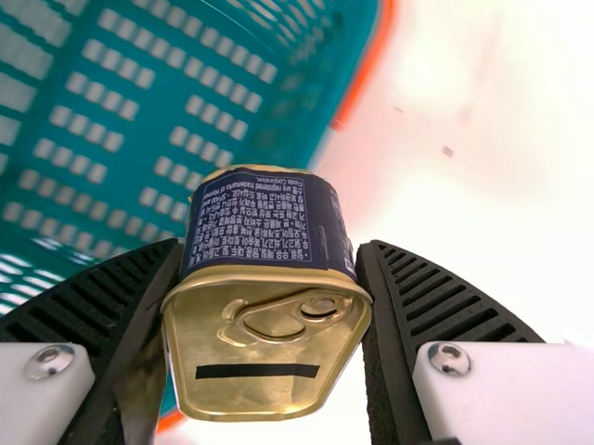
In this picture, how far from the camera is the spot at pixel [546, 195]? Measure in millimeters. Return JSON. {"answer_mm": 347}
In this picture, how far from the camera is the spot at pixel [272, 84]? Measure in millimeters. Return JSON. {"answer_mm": 410}
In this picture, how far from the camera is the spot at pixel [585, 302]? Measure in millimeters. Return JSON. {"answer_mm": 380}
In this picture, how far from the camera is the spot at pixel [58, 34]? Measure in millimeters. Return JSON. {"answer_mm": 332}
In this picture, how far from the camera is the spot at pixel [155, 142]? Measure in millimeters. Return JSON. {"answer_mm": 390}
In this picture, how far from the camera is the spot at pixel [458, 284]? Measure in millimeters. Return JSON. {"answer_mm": 91}
